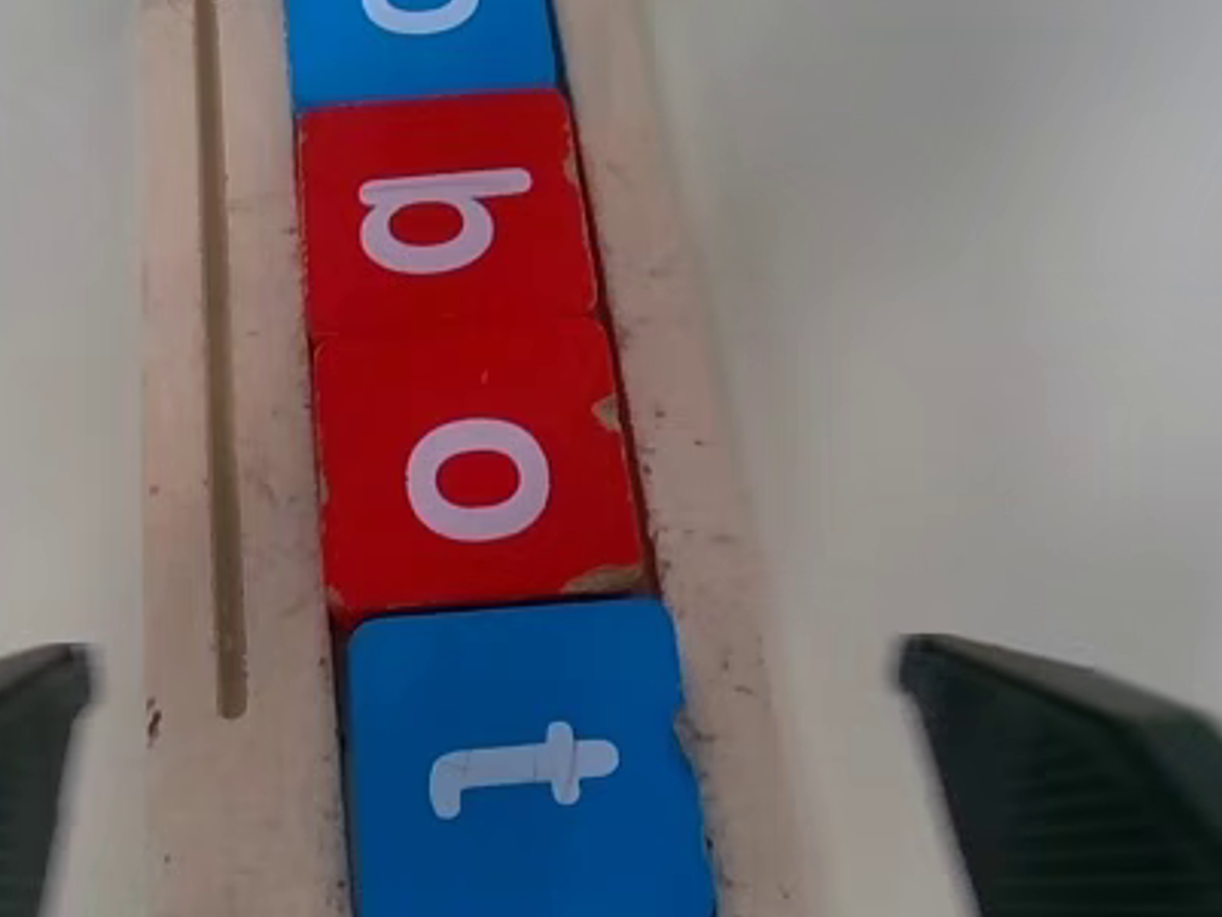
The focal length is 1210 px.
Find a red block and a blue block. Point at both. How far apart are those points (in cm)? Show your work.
Red block: pixel (443, 202), depth ≈ 13.5 cm
Blue block: pixel (470, 31), depth ≈ 14.7 cm
Offset in the image plane ≈ 2.5 cm
Depth offset = 14.7 - 13.5 = 1.2 cm
Total distance = sqrt(offset in the image plane^2 + depth offset^2) = sqrt(2.5^2 + 1.2^2) = 2.8 cm
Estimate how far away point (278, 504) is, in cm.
12.4
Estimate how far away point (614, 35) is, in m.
0.15
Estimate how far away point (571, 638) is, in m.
0.11
